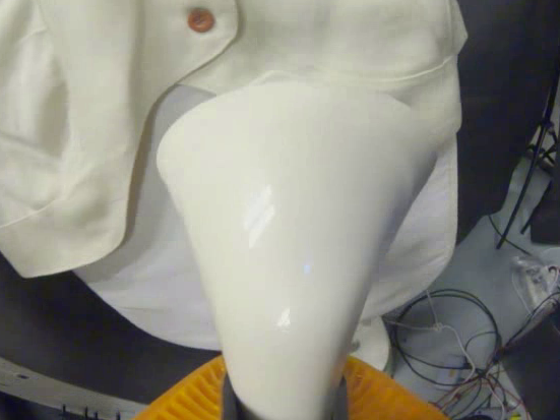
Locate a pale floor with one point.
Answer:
[496, 270]

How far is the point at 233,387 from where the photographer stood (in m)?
0.103

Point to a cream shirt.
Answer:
(200,47)

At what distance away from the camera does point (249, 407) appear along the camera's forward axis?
0.095 meters

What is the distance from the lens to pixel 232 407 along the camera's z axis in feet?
0.293

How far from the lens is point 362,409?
8.4 cm

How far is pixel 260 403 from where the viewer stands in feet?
0.306

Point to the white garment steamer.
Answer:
(292,249)

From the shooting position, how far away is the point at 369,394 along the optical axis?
9.4 centimetres
